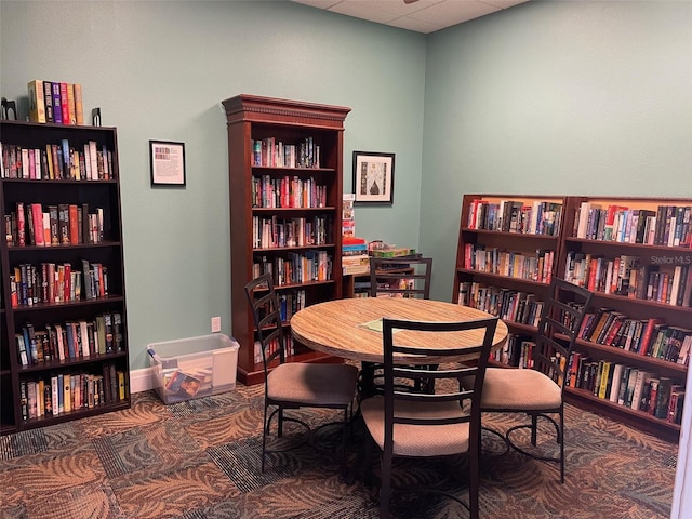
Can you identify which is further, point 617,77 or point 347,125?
point 347,125

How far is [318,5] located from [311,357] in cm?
288

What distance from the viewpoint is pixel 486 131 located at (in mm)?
4285

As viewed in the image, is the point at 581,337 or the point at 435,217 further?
the point at 435,217

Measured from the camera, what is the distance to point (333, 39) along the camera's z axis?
166 inches

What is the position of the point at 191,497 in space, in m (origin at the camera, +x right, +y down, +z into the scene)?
(-0.74, 1.15, 2.37)

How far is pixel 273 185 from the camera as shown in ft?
12.4

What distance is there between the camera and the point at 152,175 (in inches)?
137

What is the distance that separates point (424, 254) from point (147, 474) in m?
3.25

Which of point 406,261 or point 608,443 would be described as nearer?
point 608,443

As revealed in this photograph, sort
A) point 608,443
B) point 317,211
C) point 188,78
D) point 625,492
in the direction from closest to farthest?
1. point 625,492
2. point 608,443
3. point 188,78
4. point 317,211

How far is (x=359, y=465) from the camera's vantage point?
8.76 feet

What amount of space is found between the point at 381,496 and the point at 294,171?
2667 mm

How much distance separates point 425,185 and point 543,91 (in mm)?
1441

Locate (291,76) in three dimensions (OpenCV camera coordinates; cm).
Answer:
(-45, -150, 405)

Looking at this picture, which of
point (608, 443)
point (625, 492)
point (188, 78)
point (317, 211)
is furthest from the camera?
point (317, 211)

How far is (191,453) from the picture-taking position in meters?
2.78

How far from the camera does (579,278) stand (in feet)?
11.4

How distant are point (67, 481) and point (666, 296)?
11.5 feet

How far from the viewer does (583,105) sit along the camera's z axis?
3.56 metres

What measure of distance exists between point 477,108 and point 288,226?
1.98 metres

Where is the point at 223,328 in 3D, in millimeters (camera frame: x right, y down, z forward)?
(-981, 549, 3947)

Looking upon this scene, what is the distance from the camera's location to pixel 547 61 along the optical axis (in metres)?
3.77
